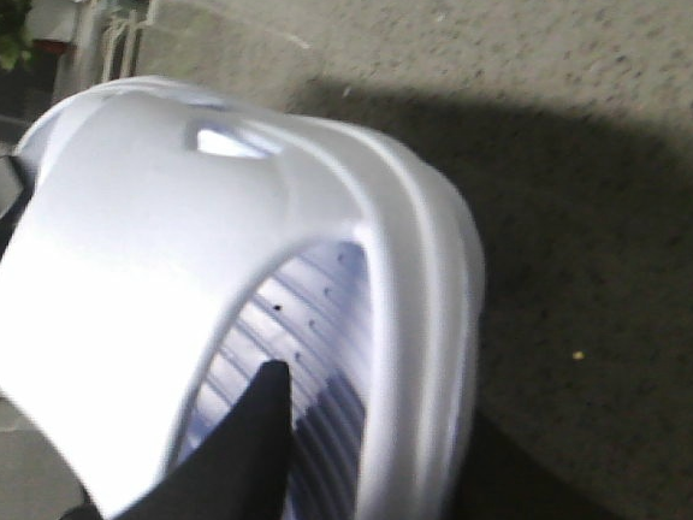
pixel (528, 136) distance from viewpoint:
0.184 meters
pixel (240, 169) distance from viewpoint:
0.115 meters
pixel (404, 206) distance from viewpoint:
0.094 meters
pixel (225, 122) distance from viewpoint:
0.136 meters
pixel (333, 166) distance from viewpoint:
0.105 meters
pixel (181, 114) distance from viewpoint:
0.139 meters
